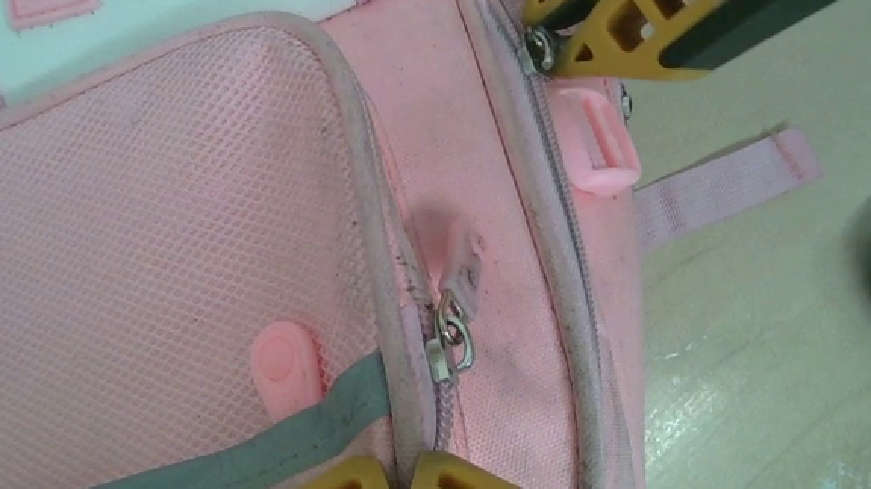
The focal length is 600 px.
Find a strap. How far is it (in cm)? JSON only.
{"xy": [712, 191], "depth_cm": 26.4}
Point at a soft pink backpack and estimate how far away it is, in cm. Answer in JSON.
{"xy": [224, 262], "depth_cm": 11.7}
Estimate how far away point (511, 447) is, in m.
0.123
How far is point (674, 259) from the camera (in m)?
0.259
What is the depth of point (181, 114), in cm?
12.0
